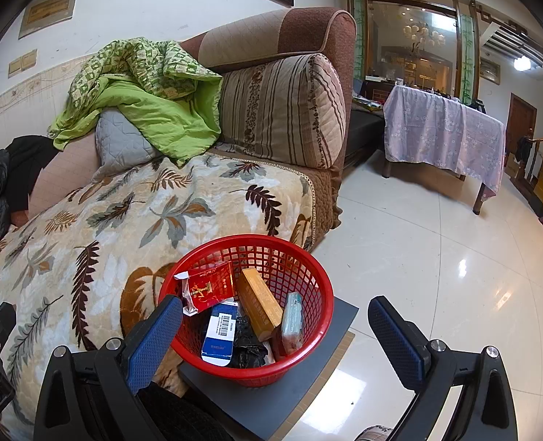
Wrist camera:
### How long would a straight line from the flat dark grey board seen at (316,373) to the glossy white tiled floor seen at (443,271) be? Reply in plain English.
Just about 87 centimetres.

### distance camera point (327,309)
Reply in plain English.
It's about 23 centimetres away.

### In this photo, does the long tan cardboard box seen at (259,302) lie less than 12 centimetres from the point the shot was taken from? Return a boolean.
false

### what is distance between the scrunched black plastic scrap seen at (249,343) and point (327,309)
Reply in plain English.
Around 12 centimetres, point to point.

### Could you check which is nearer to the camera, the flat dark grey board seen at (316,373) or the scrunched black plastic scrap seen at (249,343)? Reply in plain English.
The scrunched black plastic scrap is nearer.

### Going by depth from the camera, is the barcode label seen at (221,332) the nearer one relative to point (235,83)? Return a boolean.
true

